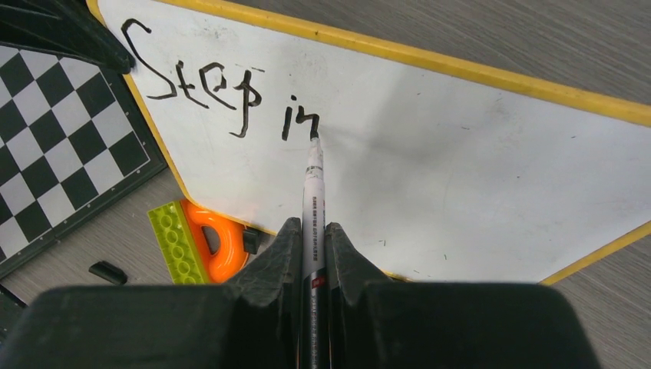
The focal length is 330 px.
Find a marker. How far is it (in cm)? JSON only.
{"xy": [315, 337], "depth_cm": 9.5}
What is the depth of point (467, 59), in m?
0.297
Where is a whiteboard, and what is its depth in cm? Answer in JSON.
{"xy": [487, 180], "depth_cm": 16.7}
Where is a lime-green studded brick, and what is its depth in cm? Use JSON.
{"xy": [168, 221], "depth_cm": 32.6}
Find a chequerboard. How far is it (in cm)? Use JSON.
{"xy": [77, 157], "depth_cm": 34.7}
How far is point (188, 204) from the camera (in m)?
0.333
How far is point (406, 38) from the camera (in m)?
0.304
